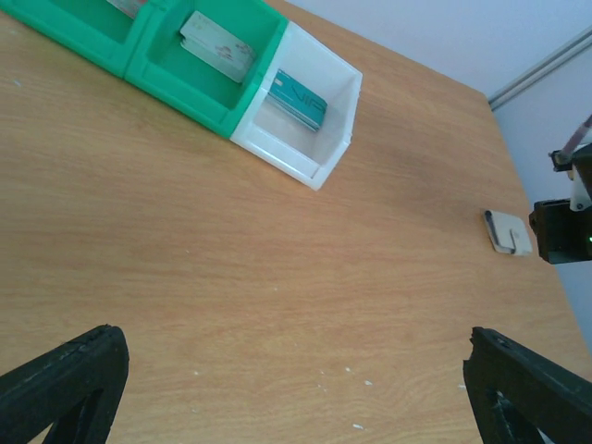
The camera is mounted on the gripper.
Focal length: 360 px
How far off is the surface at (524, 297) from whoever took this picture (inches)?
24 in
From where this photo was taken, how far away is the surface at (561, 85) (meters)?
0.80 m
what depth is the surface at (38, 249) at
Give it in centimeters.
29 cm
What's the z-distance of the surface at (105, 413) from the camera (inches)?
3 in
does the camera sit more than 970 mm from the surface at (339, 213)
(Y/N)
N
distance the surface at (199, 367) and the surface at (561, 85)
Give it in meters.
0.94 m
